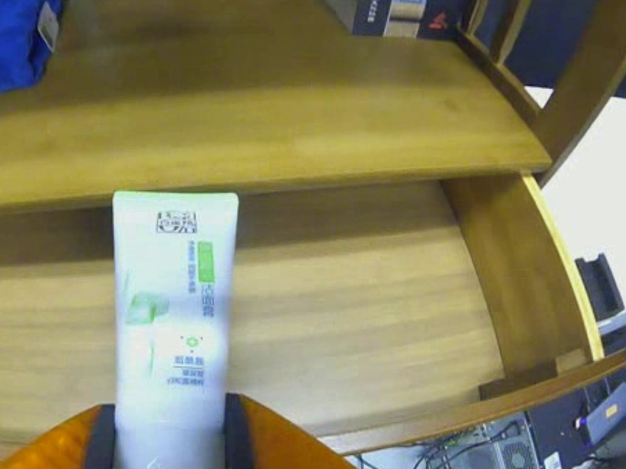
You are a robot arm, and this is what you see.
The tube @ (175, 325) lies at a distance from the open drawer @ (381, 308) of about 10.7 inches.
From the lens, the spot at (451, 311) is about 15.4 inches away.
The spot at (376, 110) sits 12.7 inches from the camera.
